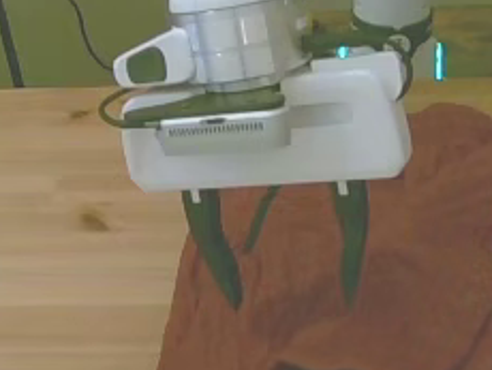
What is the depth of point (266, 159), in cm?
56.6
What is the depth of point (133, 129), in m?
0.59
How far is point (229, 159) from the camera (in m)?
0.57
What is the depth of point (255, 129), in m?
0.56
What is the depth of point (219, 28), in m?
0.52
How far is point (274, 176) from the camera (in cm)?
56.9
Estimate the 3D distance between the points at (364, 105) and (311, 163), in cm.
5.5
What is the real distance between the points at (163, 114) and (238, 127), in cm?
5.6
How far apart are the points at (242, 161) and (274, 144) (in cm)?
2.7
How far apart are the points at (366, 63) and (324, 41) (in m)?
0.03
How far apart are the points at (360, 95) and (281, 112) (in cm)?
5.6
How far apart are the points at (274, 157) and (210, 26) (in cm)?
10.1
